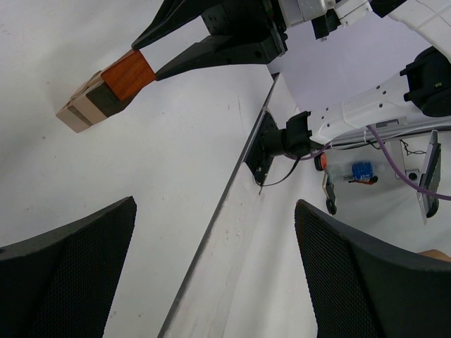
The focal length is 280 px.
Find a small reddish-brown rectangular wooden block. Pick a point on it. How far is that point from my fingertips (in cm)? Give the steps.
Where the fingertips would meet: at (213, 203), depth ~ 14.9 cm
Small reddish-brown rectangular wooden block: at (130, 73), depth ~ 25.0 cm
Forward = object depth - fingertip depth = 25.0 - 14.9 = 10.1 cm
Right of the fingertips ~ -7.9 cm
Down from the fingertips ~ -10.6 cm
Straight-line distance = sqrt(forward**2 + right**2 + down**2) = sqrt(10.1**2 + (-7.9)**2 + (-10.6)**2) = 16.6 cm
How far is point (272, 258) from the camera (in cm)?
68.1
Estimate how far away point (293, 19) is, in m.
0.196
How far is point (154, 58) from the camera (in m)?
0.442
